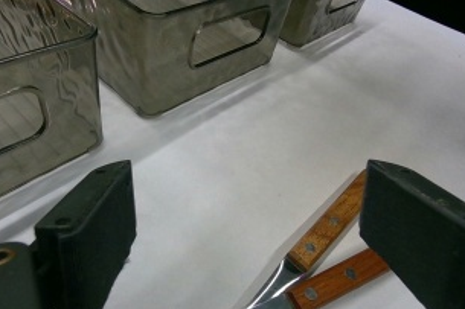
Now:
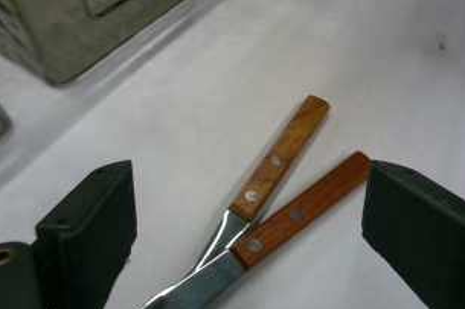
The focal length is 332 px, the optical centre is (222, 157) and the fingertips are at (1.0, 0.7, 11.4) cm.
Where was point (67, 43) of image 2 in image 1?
[164, 83]
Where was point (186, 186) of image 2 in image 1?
[247, 227]
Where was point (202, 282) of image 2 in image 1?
out of view
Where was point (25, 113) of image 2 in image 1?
[114, 134]
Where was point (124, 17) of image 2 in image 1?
[213, 71]
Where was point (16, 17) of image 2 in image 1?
[133, 57]
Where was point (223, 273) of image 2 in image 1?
out of view
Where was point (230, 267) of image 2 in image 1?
out of view
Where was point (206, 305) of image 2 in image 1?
out of view
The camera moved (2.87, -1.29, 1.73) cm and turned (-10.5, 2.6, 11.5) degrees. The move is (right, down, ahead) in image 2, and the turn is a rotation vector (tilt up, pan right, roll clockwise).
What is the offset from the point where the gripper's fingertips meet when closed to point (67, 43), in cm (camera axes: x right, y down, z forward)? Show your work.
Match in image 1: (164, 83)
Lens distortion: small
Corrected for the turn = (164, 83) rotated by (10.5, -2.6, -11.5) degrees = (124, 31)
Shift in x = 124 − 67 = 57 px
Pixels from centre = 124 − 222 = -98 px
Depth = (focal length × move right − pixels from centre × move ahead) / shift = (332 × 2.87 − (-98) × 1.73) / 57 = (952.84 − (-169.54)) / 57 = 1122.38 / 57 = 19.7 cm
Right of the camera = (x − centre x) × depth / focal length = (67 − 222) × 19.7 / 332 = -9.2 cm
Down from the camera = (y − centre y) × depth / focal length = (43 − 157) × 19.7 / 332 = -6.8 cm
From the fingertips = (right, down, depth) − fingertips = (-9.2, -6.8, 19.7) − (1.0, 0.7, 11.4) = (-10.2, -7.5, 8.3) cm
Is that point where the fingertips would close? no
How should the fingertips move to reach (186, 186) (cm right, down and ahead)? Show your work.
Match in image 1: (247, 227)
Lens distortion: small
Corrected for the turn = (247, 227) rotated by (10.5, -2.6, -11.5) degrees = (239, 161)
Shift in x = 239 − 186 = 53 px
Pixels from centre = 239 − 222 = 17 px
Depth = (focal length × move right − pixels from centre × move ahead) / shift = (332 × 2.87 − 17 × 1.73) / 53 = (952.84 − 29.41) / 53 = 923.43 / 53 = 17.4 cm
Right of the camera = (x − centre x) × depth / focal length = (186 − 222) × 17.4 / 332 = -1.9 cm
Down from the camera = (y − centre y) × depth / focal length = (186 − 157) × 17.4 / 332 = 1.5 cm
From the fingertips = (right, down, depth) − fingertips = (-1.9, 1.5, 17.4) − (1.0, 0.7, 11.4) = (-2.9, 0.8, 6.0) cm
Is that point where the fingertips would close? no
